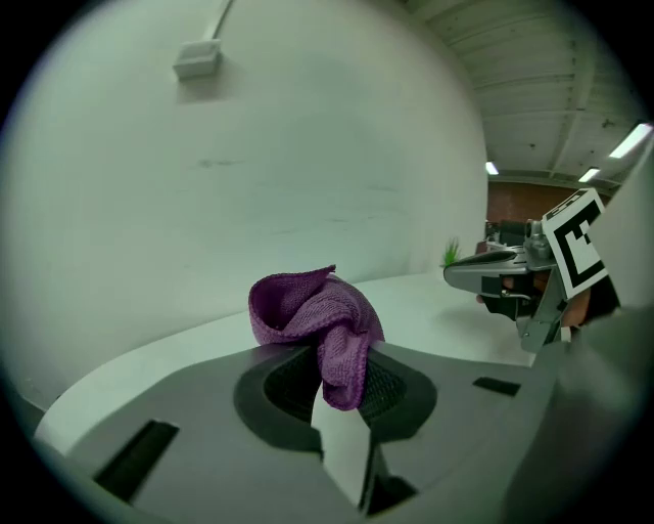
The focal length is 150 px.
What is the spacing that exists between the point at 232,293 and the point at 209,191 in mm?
213

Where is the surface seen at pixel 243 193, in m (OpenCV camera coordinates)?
(-0.167, -0.132, 0.268)

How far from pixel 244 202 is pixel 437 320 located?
0.45 meters

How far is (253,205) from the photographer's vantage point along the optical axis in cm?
28.2

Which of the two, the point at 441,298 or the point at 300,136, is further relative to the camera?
the point at 441,298

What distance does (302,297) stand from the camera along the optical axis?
0.336 feet

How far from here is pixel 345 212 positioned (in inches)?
14.99

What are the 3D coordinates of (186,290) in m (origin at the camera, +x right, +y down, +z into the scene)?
(-0.297, 0.061, 0.252)

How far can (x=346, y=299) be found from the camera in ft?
0.33

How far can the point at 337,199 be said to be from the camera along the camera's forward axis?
36.1cm

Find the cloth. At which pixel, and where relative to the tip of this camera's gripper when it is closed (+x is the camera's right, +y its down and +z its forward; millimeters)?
(316, 329), offset (-15, -13, -23)

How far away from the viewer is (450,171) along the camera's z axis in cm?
56.9

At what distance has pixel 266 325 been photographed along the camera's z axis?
0.09 meters

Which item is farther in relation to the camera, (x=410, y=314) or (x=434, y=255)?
(x=434, y=255)

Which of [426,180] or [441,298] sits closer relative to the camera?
[441,298]

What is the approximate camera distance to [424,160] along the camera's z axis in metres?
0.47

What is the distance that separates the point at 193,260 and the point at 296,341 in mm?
302

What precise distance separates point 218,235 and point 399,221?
0.51 meters
